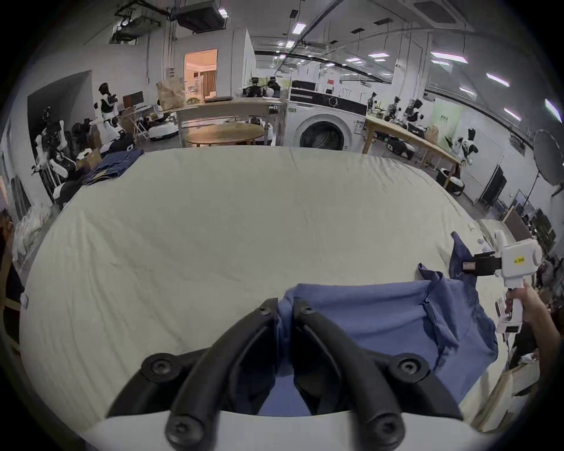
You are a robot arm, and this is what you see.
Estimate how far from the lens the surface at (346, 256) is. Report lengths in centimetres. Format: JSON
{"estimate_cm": 29.3}
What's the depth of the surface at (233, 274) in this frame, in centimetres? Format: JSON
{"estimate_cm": 24.4}
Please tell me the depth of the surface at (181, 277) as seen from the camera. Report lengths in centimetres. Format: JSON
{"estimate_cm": 22.5}
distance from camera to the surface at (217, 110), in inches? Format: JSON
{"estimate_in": 37.0}
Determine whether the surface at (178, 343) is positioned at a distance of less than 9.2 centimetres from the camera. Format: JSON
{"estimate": false}
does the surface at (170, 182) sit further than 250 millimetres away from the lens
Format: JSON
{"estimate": true}
